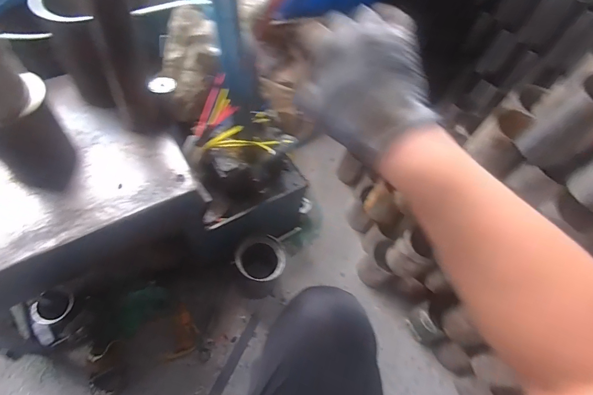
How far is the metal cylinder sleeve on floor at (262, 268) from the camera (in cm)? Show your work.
Edge pixels: (259, 236), (259, 299)
Physical size: about 16.4 cm
Size in pixels = 299 - 236 = 63 px
Focal length: about 350 px
Distance = focal length * physical size / size in pixels = 350 * 16.4 / 63 = 91.1 cm
